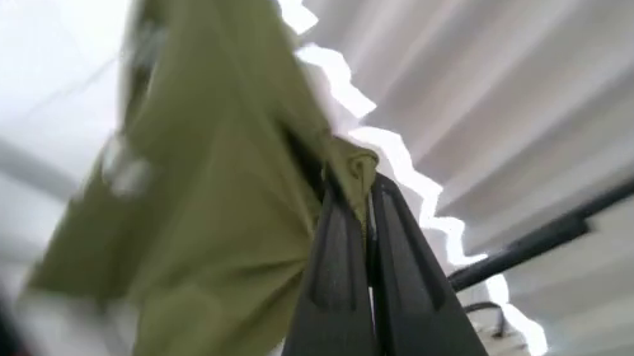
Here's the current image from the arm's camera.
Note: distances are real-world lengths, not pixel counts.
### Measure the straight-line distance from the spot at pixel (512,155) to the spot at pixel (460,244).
Approximately 0.39 metres.

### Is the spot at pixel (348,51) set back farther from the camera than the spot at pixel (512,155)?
Yep.

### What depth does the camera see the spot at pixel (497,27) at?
Approximately 1.15 metres.

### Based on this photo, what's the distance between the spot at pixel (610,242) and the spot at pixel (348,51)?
Approximately 1.06 metres.

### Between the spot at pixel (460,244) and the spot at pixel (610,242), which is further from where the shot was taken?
The spot at pixel (460,244).

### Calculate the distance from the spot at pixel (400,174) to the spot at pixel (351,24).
Approximately 0.58 metres.

